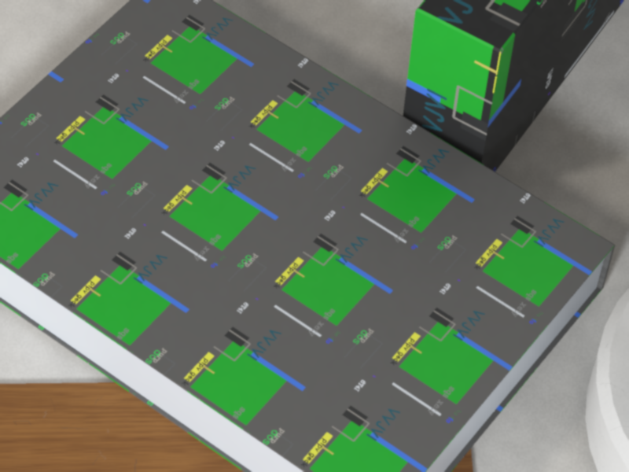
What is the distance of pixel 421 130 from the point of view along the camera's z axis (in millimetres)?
829

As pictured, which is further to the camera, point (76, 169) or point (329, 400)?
point (76, 169)

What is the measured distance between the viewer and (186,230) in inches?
31.39

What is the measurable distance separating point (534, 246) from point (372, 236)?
61 millimetres

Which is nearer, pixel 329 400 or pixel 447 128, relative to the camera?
pixel 329 400

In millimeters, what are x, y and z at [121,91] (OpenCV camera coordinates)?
(-76, -57, 835)

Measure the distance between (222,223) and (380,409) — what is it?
0.324ft

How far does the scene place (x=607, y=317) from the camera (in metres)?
0.821

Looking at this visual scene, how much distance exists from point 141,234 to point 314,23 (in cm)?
15.3

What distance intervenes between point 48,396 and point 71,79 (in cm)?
13.1

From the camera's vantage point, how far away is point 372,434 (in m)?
0.749

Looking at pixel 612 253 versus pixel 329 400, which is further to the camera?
pixel 612 253

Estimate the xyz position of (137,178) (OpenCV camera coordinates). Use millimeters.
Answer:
(-68, -22, 810)

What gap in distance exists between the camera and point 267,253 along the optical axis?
79.2 cm

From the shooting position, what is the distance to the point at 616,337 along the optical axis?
2.537ft

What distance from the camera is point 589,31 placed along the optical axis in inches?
34.83

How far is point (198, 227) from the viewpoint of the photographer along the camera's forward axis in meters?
0.798

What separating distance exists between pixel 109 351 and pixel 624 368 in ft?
0.618

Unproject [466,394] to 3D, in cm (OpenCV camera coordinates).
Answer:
(5.5, 5.7, 76.0)

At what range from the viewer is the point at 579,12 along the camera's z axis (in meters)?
0.854

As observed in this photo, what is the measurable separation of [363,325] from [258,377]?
0.045 meters
